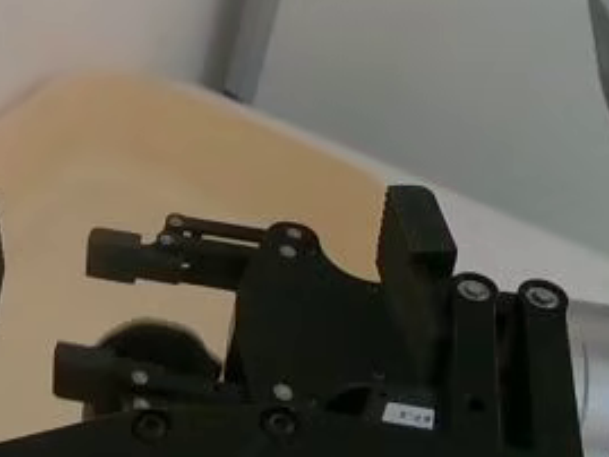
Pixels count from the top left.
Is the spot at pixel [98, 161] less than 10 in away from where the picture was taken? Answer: no
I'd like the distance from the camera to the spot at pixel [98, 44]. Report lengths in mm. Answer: 691 mm from the camera.
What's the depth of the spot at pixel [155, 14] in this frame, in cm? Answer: Its depth is about 79.1 cm.
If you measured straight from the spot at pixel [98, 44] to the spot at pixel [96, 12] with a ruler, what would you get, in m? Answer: Estimated: 0.037 m.
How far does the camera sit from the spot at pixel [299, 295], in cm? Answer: Depth: 28.4 cm.
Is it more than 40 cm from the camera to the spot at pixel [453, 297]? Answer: no
